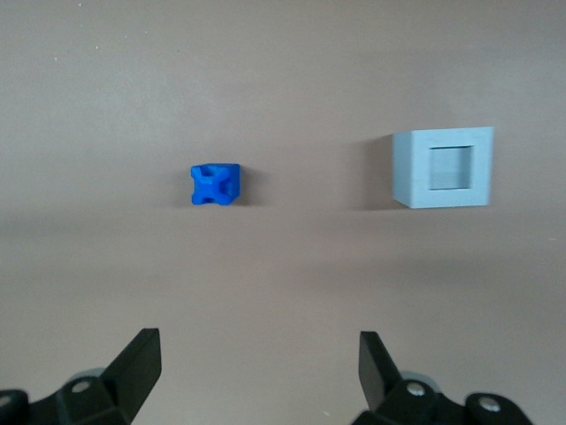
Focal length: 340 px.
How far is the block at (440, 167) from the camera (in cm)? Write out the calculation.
Real size ≈ 11.3 cm
Opposite edges: (393, 169), (491, 166)
Apparent size = √((491 - 393)² + (169 - 166)²) = 98 px
Depth = focal length · real size / apparent size = 340 · 11.3 / 98 = 39.2 cm
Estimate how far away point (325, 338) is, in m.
0.52
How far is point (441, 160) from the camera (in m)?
0.40
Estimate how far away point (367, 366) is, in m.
0.13
